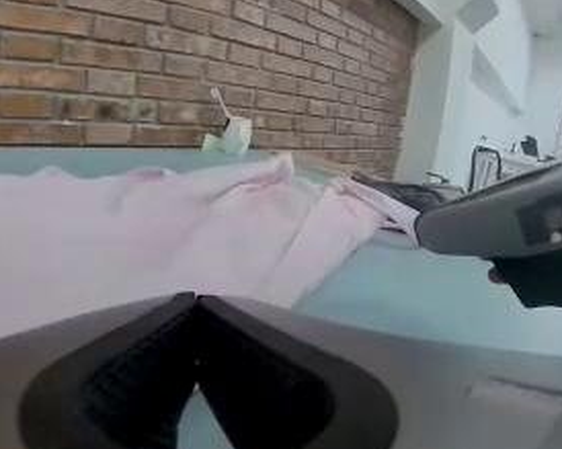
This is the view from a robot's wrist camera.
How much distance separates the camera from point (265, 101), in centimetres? 87.5 centimetres
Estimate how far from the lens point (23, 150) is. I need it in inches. 17.5 inches
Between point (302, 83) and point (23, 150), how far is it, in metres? 0.836 metres
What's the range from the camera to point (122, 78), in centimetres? 55.3 centimetres
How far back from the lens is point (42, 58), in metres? 0.417 metres
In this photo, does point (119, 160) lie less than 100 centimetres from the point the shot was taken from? yes
